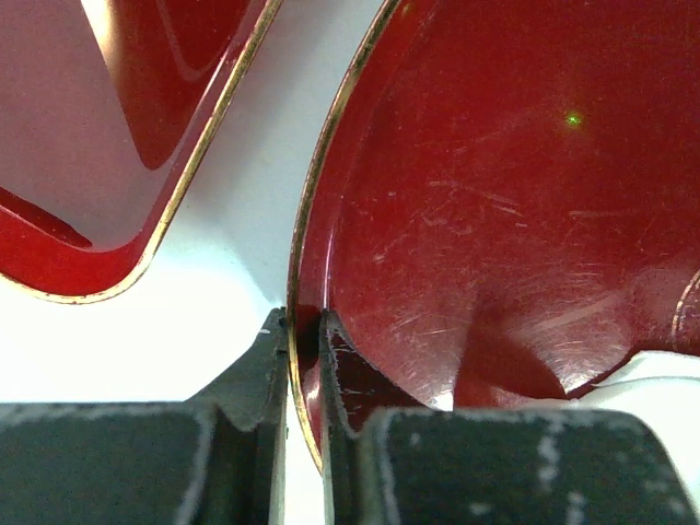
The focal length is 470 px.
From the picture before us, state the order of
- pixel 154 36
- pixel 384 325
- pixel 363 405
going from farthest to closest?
pixel 384 325 > pixel 154 36 > pixel 363 405

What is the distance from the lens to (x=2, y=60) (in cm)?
12.0

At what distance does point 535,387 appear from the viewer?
158 millimetres

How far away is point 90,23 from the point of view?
11.7 cm

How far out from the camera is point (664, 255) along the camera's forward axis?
14.4cm

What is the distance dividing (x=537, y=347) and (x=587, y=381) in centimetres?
2.3

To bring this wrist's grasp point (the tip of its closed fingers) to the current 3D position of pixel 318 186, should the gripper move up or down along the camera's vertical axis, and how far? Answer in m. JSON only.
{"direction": "up", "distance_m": 0.038}

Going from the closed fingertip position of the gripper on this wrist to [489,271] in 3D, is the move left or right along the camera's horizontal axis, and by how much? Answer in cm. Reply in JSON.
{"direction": "right", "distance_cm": 5.4}

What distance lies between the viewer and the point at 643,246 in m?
0.14

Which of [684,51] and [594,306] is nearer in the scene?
[684,51]

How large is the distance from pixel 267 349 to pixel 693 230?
0.12 meters

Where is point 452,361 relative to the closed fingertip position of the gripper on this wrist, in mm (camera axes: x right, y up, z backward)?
(45, -12, -2)

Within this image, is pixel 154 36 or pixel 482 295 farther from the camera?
pixel 482 295

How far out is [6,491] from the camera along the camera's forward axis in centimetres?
2.9

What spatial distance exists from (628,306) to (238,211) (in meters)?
0.12

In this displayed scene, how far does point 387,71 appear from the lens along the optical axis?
11.2 cm

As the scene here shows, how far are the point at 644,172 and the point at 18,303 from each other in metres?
0.20

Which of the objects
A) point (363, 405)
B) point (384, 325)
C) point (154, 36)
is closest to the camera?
point (363, 405)

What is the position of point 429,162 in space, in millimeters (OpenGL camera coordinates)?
(21, 26, -126)

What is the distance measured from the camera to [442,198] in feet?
0.43

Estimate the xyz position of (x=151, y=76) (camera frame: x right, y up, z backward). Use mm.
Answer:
(-53, 50, -122)

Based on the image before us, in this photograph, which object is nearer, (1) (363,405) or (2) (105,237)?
(1) (363,405)

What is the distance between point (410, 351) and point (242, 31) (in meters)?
0.10

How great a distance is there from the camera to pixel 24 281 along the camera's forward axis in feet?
0.41

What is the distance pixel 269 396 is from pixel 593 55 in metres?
0.11

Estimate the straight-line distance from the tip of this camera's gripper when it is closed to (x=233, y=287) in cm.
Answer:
2.7

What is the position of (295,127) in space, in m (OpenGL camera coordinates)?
(-0.015, 0.037, -0.129)
